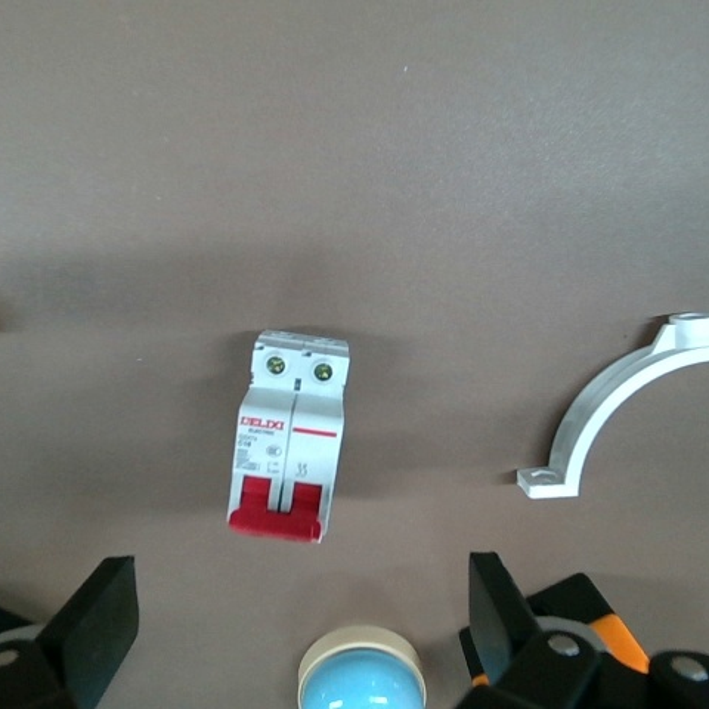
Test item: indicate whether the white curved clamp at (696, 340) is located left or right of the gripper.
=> right
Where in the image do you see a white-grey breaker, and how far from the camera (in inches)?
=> (290, 435), 7.7 in
